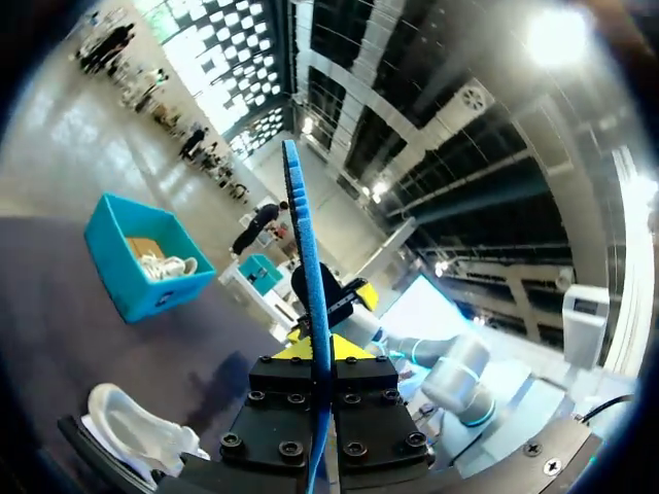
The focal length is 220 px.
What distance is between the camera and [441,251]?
6945 millimetres

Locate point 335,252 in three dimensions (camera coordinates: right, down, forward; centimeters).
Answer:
(27.4, 1.8, 803.9)

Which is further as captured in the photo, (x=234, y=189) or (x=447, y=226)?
(x=234, y=189)

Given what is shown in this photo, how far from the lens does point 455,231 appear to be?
584.7cm

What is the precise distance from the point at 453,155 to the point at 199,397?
561.7 cm

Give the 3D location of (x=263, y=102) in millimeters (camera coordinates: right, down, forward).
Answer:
(-2517, -5839, 6751)

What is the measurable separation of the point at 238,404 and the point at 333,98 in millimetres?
7265

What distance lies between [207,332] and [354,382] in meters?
0.682

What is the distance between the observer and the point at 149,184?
2.622m

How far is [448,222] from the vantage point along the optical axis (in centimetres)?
588.2

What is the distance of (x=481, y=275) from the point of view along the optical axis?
5.797m

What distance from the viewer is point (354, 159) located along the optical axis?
7448 millimetres

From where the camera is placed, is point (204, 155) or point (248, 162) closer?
point (204, 155)

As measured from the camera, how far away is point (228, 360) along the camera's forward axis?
0.562 meters

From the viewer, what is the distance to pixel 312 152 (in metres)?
8.237

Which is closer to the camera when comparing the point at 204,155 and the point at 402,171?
the point at 402,171

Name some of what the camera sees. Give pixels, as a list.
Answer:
- shoe (135, 426)
- insole (307, 258)

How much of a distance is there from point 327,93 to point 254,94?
2.869 meters
